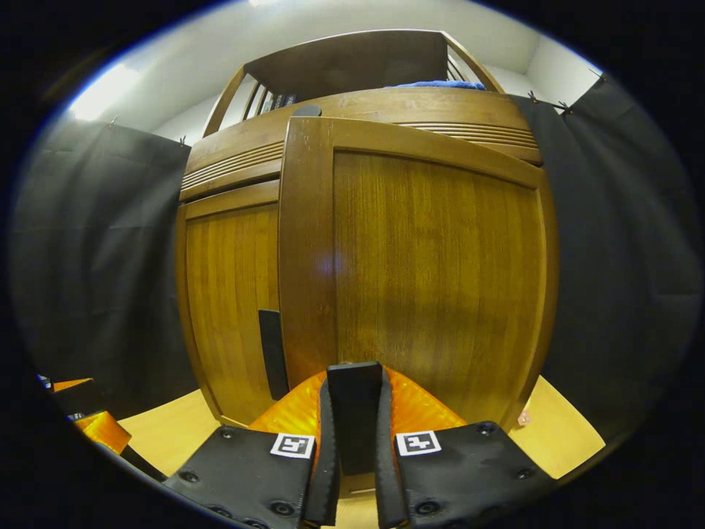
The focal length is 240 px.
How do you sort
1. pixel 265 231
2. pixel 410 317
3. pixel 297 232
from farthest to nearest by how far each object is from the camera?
pixel 265 231 > pixel 410 317 > pixel 297 232

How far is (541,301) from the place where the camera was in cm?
20.9

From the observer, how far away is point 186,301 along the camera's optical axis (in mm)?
321

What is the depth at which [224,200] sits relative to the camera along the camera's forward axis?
29.1cm

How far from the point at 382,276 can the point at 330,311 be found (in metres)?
0.048

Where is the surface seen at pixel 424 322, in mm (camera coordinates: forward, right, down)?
(187, 61, 55)

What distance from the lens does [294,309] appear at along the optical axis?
158mm

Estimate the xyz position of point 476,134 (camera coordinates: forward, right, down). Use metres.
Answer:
(0.208, 0.147, -0.177)

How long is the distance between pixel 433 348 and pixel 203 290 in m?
0.331

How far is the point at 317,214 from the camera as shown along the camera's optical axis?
156 millimetres

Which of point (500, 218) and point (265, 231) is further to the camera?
point (265, 231)

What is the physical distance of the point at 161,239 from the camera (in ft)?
2.503

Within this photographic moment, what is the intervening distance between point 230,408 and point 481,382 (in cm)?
44.0

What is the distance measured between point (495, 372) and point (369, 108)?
1.351 feet

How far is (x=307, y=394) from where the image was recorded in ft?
0.331

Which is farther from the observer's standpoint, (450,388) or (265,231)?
(265,231)

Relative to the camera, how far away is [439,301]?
188 mm

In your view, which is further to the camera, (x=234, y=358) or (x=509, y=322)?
(x=234, y=358)

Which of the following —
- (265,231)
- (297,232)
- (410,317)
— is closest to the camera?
(297,232)

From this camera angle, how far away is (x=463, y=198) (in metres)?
0.181

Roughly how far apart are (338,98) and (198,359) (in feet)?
1.812

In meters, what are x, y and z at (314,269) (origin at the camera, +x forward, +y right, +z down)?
(0.157, -0.026, 0.004)

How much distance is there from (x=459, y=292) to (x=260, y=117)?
41.1cm
